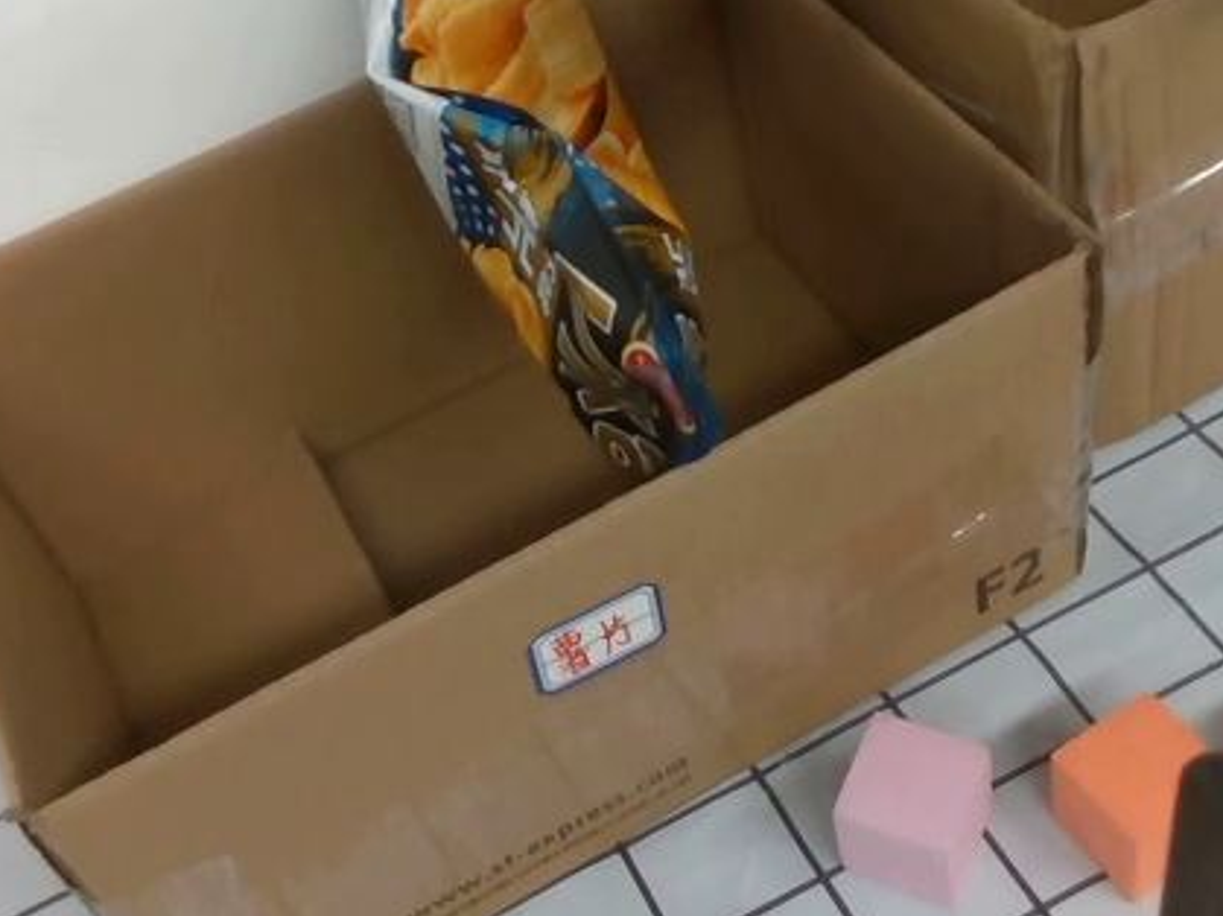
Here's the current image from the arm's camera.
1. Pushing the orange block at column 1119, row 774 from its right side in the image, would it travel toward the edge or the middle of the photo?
the middle
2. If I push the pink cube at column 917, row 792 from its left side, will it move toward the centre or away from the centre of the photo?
away from the centre
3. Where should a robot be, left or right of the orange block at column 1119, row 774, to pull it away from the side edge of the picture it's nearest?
left
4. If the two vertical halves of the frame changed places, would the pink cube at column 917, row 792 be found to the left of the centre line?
yes
